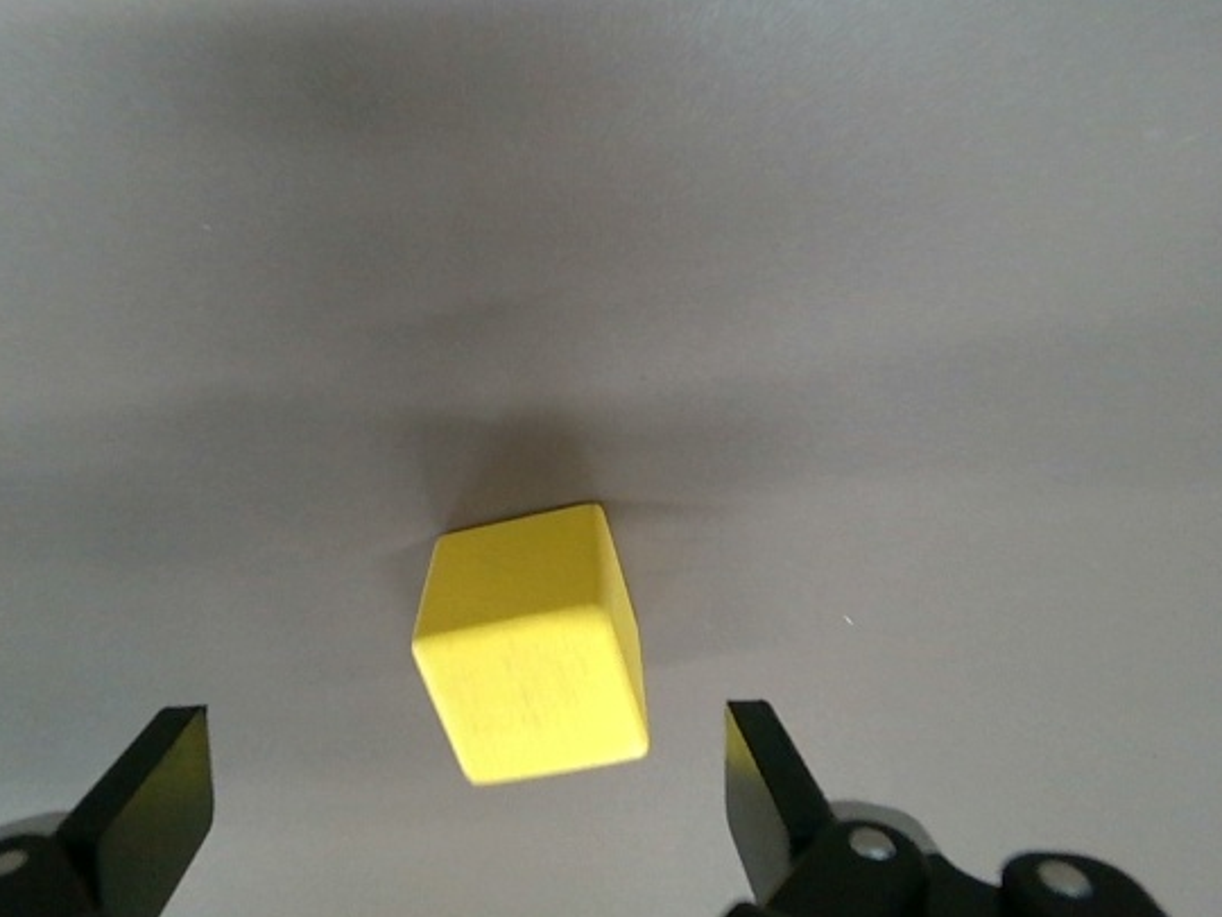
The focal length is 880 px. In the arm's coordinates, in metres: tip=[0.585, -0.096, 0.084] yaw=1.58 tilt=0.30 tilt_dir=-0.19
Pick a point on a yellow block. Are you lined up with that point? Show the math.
Yellow block: at (528, 644)
Spot straight below the gripper: (505, 474)
Gap right in the image ≈ 0.009 m
Gap up in the image ≈ -0.019 m
Image right, in the arm's axes = (cos(yaw), sin(yaw)) = (cos(1.58), sin(1.58)) = (-0.009, 1.000)
Image up, in the arm's axes = (-sin(yaw), cos(yaw)) = (-1.000, -0.009)
Move = gap right · image right + gap up · image up = 0.009 · (-0.009, 1.000) + (-0.019) · (-1.000, -0.009) = (0.019, 0.009) m
New position = tip + move = (0.585, -0.096) + (0.019, 0.009) = (0.604, -0.087) m
Length of the move = √(0.019² + 0.009²) = 0.021 m
Lined up (within 0.02 m)? 0.021 ≥ 0.02, so no
